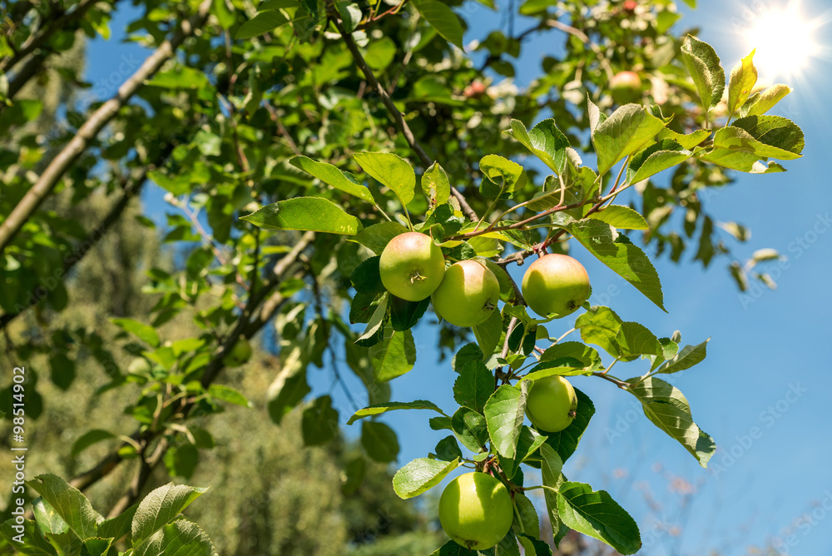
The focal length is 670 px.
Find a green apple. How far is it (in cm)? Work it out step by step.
Pixel: (476, 510)
Edges: (462, 475), (489, 548)
Span in the image = √((489 - 462)² + (548 - 475)²) = 78 px
Physical span ≈ 5.5 cm
Distance from the camera = focal length × physical span / span in the image = 670 × 5.5 / 78 = 47.2 cm
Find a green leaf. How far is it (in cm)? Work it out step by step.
Pixel: (305, 216)
Edges: (241, 216), (360, 222)
Span in the image = √((360 - 241)² + (222 - 216)²) = 119 px
Physical span ≈ 9.2 cm
Distance from the camera = focal length × physical span / span in the image = 670 × 9.2 / 119 = 51.8 cm
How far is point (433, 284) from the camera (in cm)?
50.8
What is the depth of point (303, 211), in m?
0.510
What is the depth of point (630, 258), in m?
0.499
